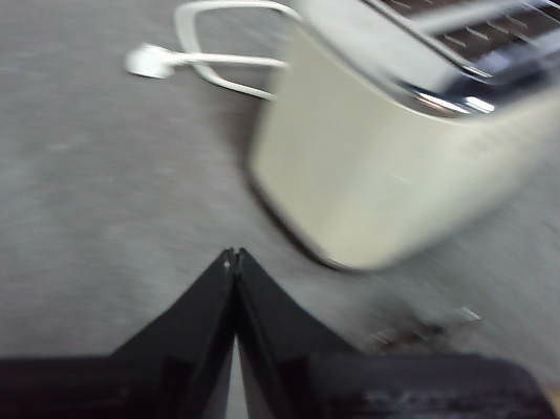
The left/right gap between the gripper fingers and the toaster located at (x=413, y=110) measures 9.3 cm to the right.
From the wrist cam's viewpoint, getting the tool on the toaster located at (x=413, y=110) means going up.
Along the gripper's pointing direction, the toaster located at (x=413, y=110) lies ahead of the fingertips by 14.0 cm.
